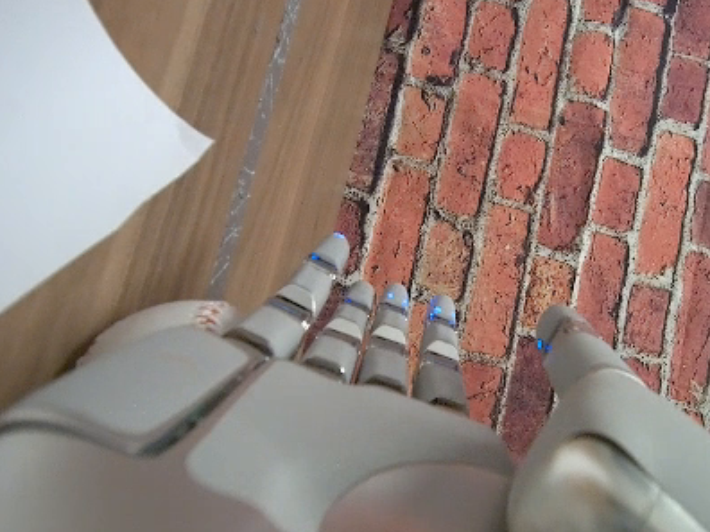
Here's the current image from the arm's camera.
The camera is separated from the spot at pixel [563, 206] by 19.1 inches.
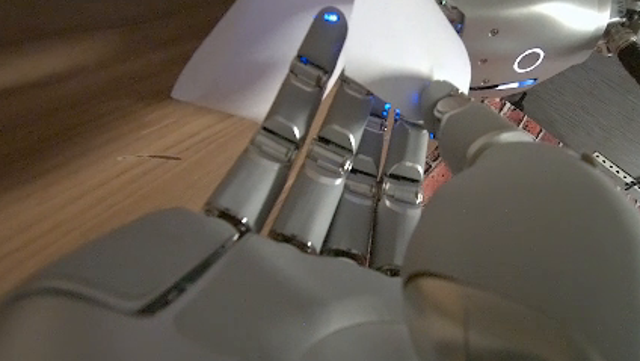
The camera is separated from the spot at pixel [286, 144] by 4.6 inches.
